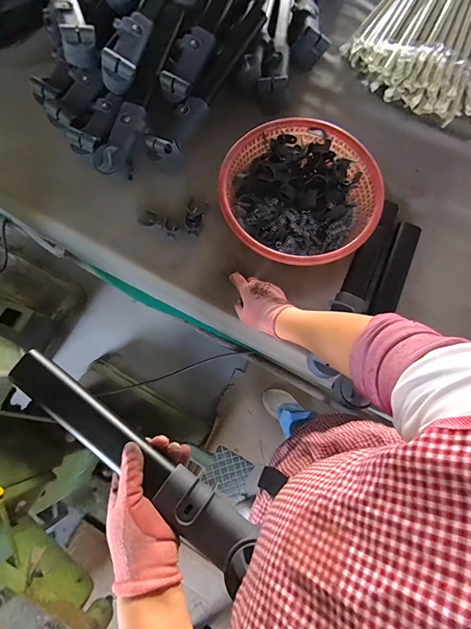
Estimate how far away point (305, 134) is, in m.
0.612
